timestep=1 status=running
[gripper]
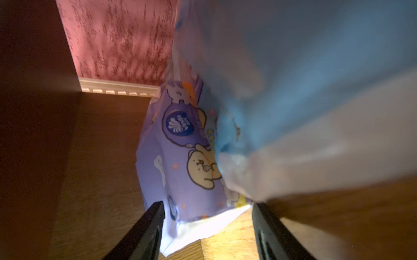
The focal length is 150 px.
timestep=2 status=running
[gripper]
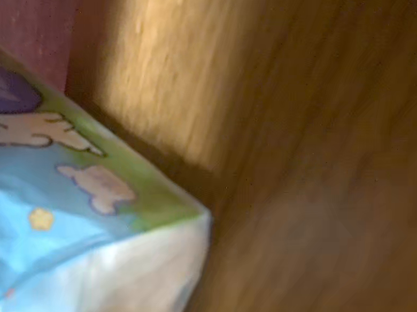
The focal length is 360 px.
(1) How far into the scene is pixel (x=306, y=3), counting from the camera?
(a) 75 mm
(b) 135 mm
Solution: a
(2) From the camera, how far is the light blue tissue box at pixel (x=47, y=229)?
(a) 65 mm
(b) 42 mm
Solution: a
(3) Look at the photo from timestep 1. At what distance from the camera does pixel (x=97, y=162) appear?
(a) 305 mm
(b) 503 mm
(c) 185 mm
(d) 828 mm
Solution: c
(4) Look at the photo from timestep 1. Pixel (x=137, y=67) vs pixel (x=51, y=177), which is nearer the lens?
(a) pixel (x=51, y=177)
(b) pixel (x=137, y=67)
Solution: a
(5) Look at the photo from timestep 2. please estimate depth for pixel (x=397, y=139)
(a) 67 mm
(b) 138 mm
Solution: a
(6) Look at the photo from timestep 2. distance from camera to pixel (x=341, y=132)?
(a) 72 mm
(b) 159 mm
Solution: a
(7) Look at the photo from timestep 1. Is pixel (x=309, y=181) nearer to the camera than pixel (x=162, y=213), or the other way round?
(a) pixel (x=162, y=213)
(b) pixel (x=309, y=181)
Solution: b
